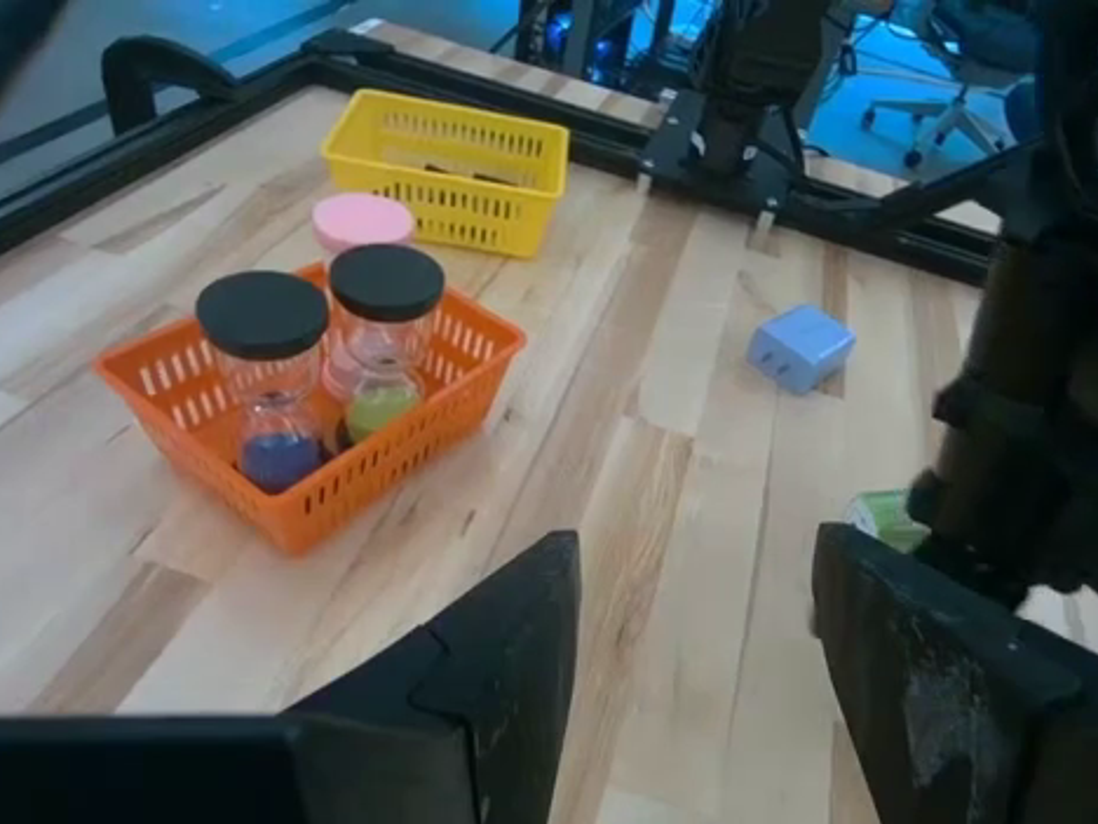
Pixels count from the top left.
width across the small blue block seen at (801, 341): 0.054 metres.
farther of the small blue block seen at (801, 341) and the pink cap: The small blue block.
